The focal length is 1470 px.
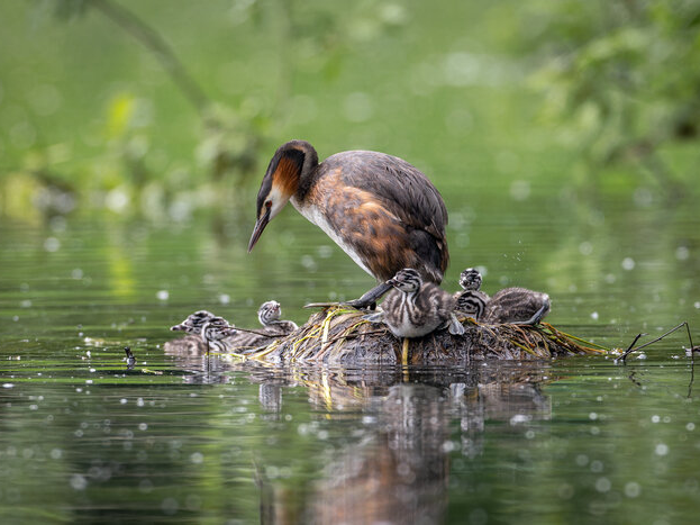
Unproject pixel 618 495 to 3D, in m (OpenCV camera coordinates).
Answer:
(1.35, 1.17, 7.35)

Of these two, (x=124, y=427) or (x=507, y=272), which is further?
(x=507, y=272)

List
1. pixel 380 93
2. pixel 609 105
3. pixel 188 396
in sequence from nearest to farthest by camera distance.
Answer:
pixel 188 396 → pixel 609 105 → pixel 380 93

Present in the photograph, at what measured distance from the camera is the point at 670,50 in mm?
28132

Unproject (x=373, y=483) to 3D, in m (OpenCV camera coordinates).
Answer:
(0.12, 1.14, 7.53)

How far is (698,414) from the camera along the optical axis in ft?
30.2

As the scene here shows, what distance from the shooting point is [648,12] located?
2867cm

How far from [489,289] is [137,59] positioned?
4552 centimetres

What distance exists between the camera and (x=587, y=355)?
11.8 m

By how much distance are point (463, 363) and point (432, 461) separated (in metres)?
3.39

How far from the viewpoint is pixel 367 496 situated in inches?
288

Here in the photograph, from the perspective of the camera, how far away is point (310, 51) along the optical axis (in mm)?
29021

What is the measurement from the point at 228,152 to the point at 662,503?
76.1 feet

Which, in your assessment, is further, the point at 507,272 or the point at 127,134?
the point at 127,134

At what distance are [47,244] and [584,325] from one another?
11.5 metres

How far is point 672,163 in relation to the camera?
123 ft

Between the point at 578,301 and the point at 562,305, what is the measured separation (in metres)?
0.36

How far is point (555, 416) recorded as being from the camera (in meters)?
9.17

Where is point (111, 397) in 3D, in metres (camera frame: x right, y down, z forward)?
(-1.64, 0.93, 10.10)

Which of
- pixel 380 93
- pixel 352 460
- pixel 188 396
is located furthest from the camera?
pixel 380 93

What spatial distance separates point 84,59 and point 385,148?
21900 millimetres

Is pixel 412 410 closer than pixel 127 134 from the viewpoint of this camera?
Yes

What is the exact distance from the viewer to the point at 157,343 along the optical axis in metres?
13.1
